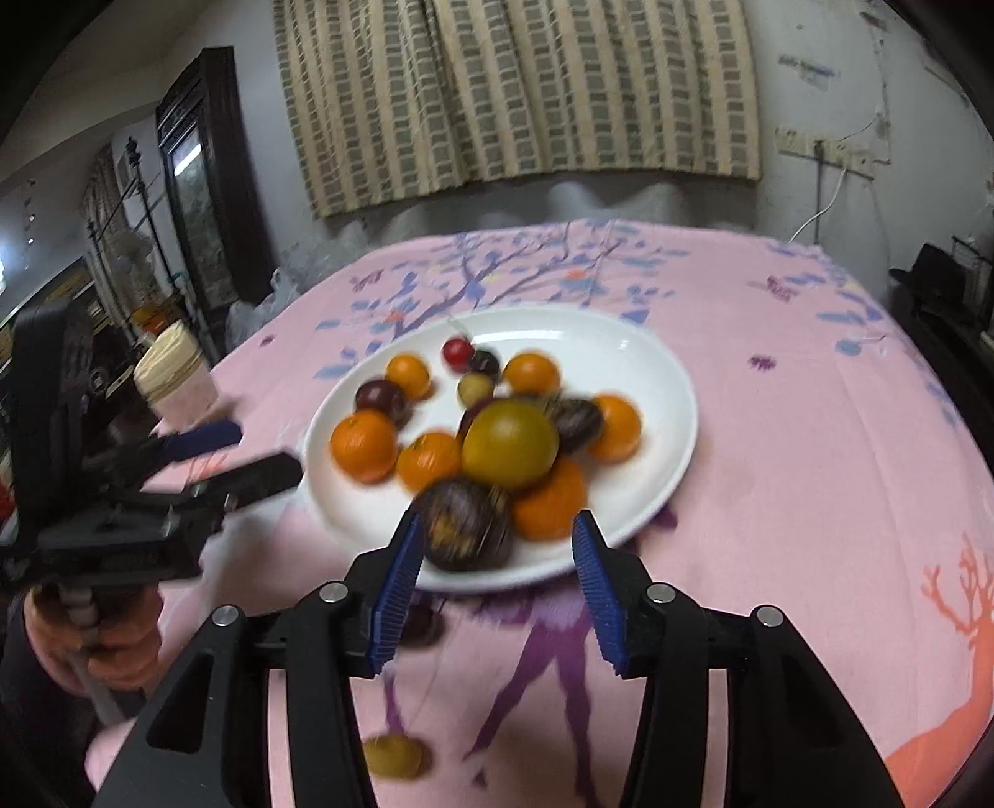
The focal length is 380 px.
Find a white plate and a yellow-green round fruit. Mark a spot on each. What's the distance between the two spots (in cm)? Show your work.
White plate: at (598, 352), depth ≈ 28.8 cm
Yellow-green round fruit: at (512, 444), depth ≈ 15.2 cm
Offset across the image ≈ 9.6 cm
Depth offset = 28.8 − 15.2 = 13.6 cm
Straight-line distance = √(offset across the image² + depth offset²) = √(9.6² + 13.6²) = 16.6 cm
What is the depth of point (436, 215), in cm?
109.5
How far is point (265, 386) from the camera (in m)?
0.38
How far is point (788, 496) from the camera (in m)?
0.17
